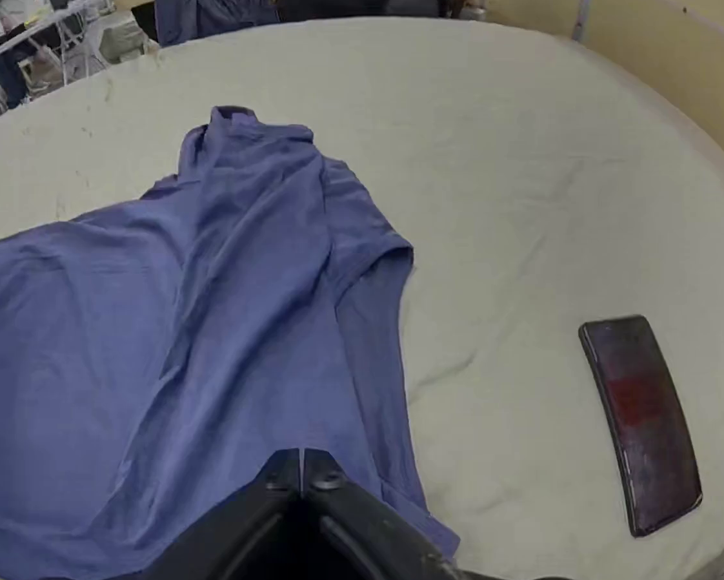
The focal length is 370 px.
[request] I need the actual distance from pixel (x=399, y=467) to pixel (x=53, y=378), not the on-screen one. Use m. Round it.
[reply] About 0.26 m apart.
[request] I need the actual distance from pixel (x=220, y=41) to pixel (x=208, y=239), not the on-screen one. Use m. Round it.
[reply] About 0.76 m apart.
[request] I need the actual distance from pixel (x=51, y=102) to pixel (x=626, y=273), not the on-screen one. Use m. Round it.
[reply] About 1.19 m apart.
